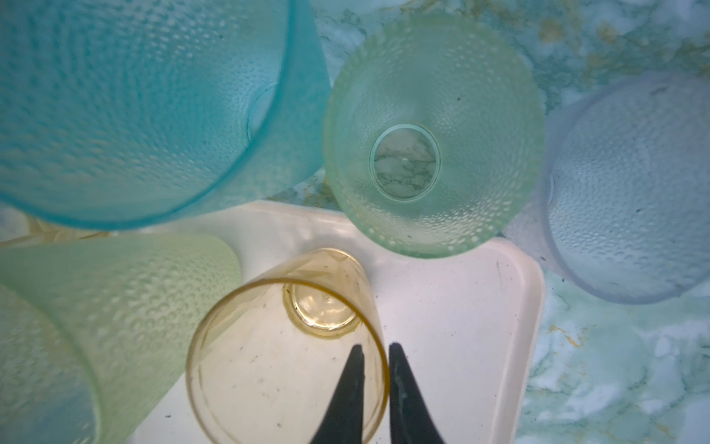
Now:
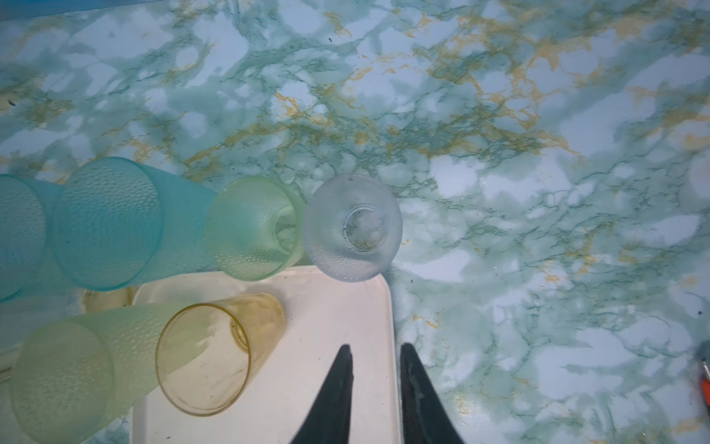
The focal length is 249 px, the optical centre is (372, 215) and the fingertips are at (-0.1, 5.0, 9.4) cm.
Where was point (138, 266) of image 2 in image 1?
[197, 179]
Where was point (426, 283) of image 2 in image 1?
[583, 288]
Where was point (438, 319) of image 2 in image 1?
[582, 336]
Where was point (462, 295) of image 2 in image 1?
[625, 313]
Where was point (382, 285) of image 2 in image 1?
[528, 279]
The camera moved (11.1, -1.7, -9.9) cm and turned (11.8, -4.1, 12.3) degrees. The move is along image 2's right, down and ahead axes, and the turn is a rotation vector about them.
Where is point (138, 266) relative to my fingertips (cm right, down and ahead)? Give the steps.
Match in image 1: (197, 179)
Lens distortion: small
Without the rotation = (197, 179) rotated by (-11.8, 4.1, -12.3) degrees = (223, 265)
Disparity in x = 223 - 138 = 85 px
Pixels from centre = 223 - 372 = -149 px
Depth = (focal length × move right - pixels from centre × move ahead) / disparity = (249 × 11.1 - (-149) × (-9.9)) / 85 = (2763.9 - 1475.1) / 85 = 1288.8 / 85 = 15.2 cm
Right of the camera ≈ -14.4 cm
Down from the camera ≈ 2.9 cm
From the fingertips = (right, down, depth) - fingertips = (-14.4, 2.9, 15.2) - (-0.1, 5.0, 9.4) = (-14.3, -2.1, 5.8) cm
Would the fingertips close on that exact spot? no
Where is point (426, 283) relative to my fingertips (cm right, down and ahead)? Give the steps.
Match in image 1: (583, 288)
Lens distortion: small
Without the rotation = (583, 288) rotated by (-11.8, 4.1, -12.3) degrees = (651, 298)
Disparity in x = 651 - 426 = 225 px
Pixels from centre = 651 - 372 = 279 px
Depth = (focal length × move right - pixels from centre × move ahead) / disparity = (249 × 11.1 - 279 × (-9.9)) / 225 = (2763.9 - (-2762.1)) / 225 = 5526 / 225 = 24.6 cm
Right of the camera ≈ 5.3 cm
Down from the camera ≈ 6.3 cm
From the fingertips = (right, down, depth) - fingertips = (5.3, 6.3, 24.6) - (-0.1, 5.0, 9.4) = (5.4, 1.3, 15.2) cm
Would the fingertips close on that exact spot? no
